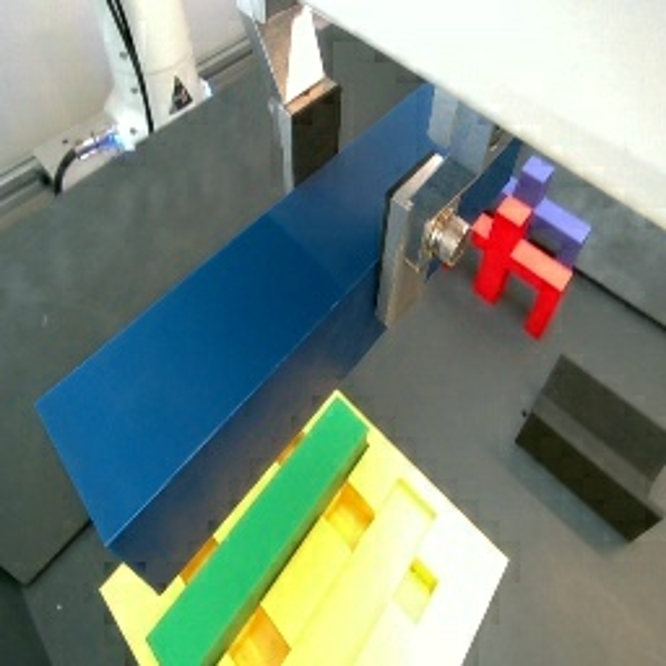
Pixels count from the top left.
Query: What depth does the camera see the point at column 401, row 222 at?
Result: The point at column 401, row 222 sits about 0.118 metres away.
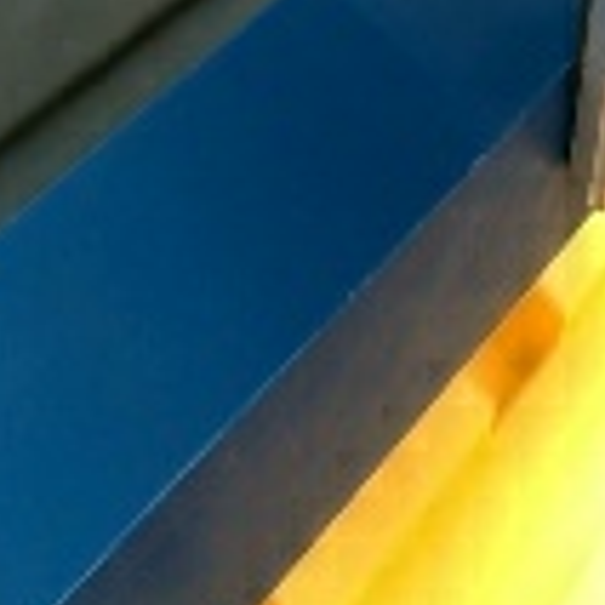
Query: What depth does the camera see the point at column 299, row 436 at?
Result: The point at column 299, row 436 sits about 0.123 metres away.
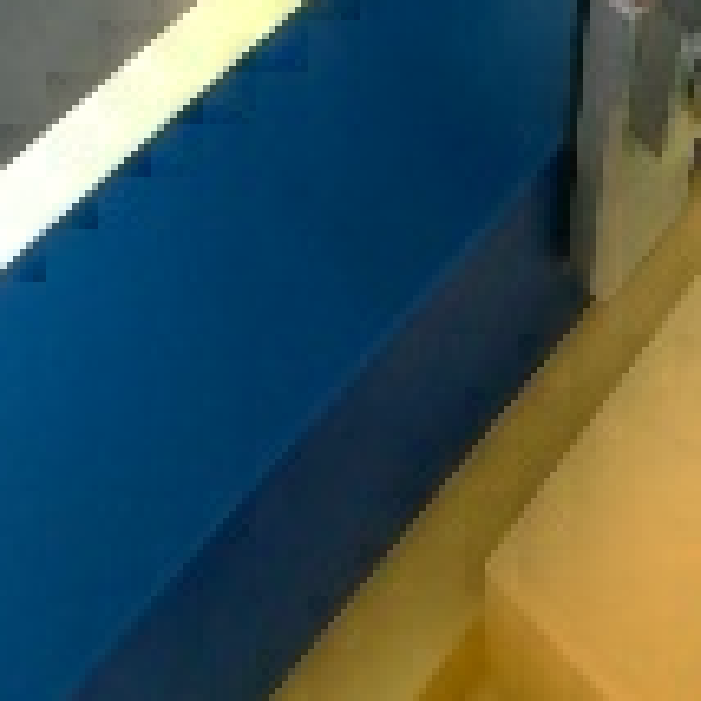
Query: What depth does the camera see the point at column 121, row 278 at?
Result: The point at column 121, row 278 sits about 0.129 metres away.
